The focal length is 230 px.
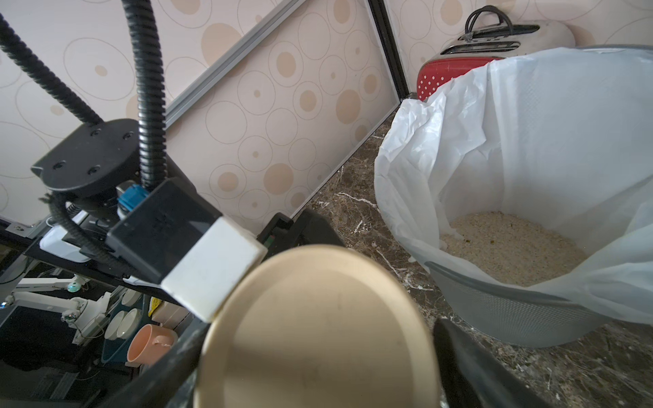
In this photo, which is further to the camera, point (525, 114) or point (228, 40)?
point (228, 40)

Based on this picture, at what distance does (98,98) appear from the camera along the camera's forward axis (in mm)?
474

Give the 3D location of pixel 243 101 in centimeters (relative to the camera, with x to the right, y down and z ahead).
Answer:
(-22.3, -25.6, 61.8)

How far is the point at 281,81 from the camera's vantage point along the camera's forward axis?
25.61 inches

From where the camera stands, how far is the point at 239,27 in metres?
0.552

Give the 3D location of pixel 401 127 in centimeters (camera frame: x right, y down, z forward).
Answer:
(9.4, -8.7, 28.4)

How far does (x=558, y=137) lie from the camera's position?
11.01 inches

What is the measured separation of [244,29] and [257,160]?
309mm

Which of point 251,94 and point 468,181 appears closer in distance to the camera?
point 468,181

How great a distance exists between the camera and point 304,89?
693 mm

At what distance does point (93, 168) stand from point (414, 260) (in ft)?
1.615

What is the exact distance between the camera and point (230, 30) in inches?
21.43

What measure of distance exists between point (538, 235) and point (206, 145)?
0.741m

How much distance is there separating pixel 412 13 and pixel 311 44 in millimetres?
300

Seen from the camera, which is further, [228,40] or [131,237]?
[228,40]

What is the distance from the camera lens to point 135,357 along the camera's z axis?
0.632 meters

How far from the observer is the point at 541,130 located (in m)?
0.289

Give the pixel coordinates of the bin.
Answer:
[512,318]
